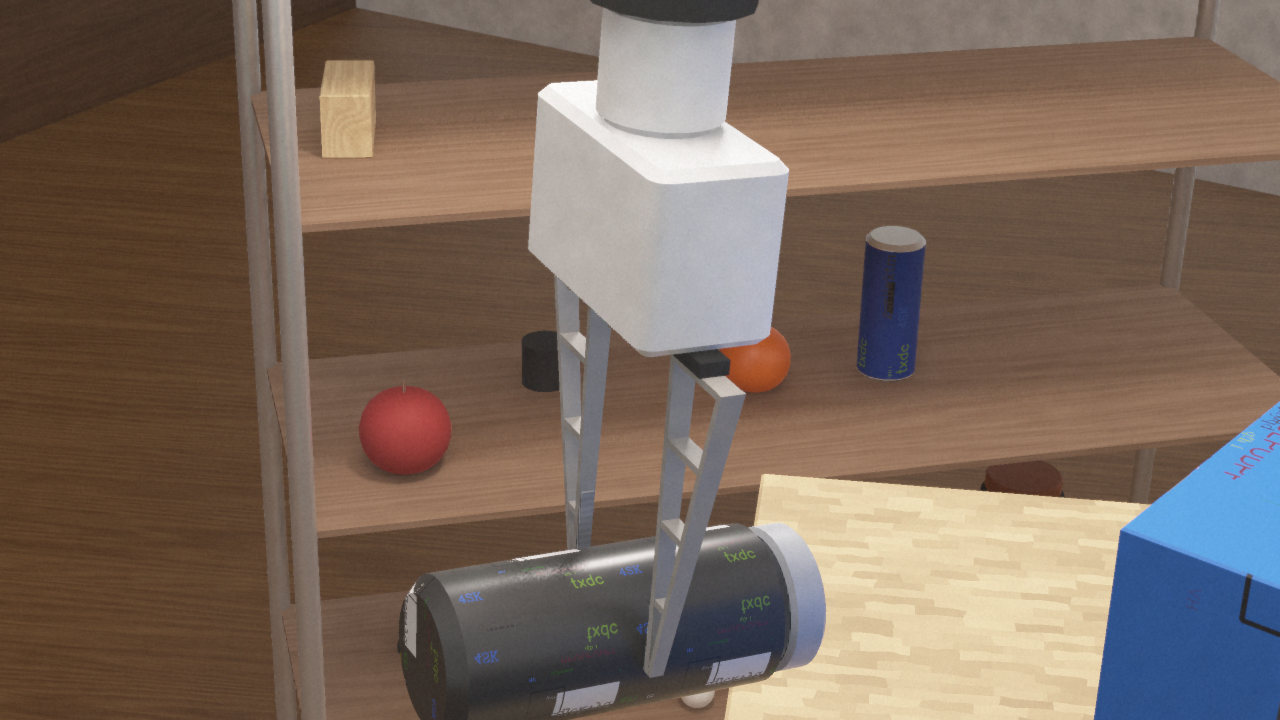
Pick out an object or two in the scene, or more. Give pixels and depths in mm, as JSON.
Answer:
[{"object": "jar", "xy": [597, 627], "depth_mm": 742}]

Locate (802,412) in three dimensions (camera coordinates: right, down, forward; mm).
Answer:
(142, 46, 1857)

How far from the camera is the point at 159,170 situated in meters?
3.807

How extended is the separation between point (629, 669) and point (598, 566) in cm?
3.8

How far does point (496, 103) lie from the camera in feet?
5.892

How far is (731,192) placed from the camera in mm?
663

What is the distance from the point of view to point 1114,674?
0.616 m

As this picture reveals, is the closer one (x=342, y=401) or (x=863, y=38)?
(x=342, y=401)

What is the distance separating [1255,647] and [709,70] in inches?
9.57

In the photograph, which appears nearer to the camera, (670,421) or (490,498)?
(670,421)

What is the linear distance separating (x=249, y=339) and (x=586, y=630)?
2.507m

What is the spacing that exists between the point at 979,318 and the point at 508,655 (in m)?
1.377

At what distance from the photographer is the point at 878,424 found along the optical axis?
1.839m

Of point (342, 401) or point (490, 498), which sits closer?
point (490, 498)

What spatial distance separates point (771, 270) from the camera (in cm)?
68.2

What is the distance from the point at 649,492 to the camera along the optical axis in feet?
5.649

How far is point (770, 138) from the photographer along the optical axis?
173.2cm

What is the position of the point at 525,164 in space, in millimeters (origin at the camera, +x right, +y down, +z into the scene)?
(-90, -153, 1665)
